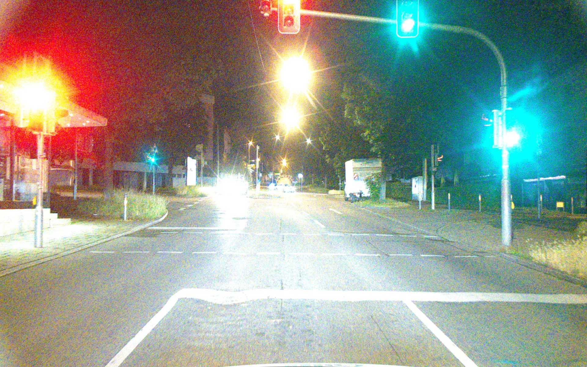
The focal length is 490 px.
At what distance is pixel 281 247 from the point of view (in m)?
11.3

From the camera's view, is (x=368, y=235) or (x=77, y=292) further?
(x=368, y=235)

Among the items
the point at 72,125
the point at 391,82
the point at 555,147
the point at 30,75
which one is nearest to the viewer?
the point at 30,75

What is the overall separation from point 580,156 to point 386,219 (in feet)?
60.0

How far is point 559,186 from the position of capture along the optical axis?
3411 cm

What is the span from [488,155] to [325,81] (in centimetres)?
1639

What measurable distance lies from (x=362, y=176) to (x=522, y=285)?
27343 mm

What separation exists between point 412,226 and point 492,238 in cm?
432

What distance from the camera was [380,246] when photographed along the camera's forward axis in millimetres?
11724

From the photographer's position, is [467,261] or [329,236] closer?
[467,261]

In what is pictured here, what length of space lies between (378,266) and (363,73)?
23859mm

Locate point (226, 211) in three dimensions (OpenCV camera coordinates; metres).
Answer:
(-3.46, 1.43, 23.79)

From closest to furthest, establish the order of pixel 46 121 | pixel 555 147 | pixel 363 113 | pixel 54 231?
pixel 46 121 < pixel 54 231 < pixel 363 113 < pixel 555 147

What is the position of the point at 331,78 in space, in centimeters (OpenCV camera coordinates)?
(317, -924, 4679)

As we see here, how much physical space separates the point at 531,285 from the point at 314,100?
41.6 meters

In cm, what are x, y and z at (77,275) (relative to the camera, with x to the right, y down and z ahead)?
(-353, 144, 790)

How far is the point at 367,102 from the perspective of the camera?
28.8 metres

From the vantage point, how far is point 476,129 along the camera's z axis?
1917 inches

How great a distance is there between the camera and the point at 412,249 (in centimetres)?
1115

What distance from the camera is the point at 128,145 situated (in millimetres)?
46142

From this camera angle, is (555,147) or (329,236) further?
(555,147)

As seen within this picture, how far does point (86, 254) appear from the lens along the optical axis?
1013cm

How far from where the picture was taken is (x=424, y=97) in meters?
33.5
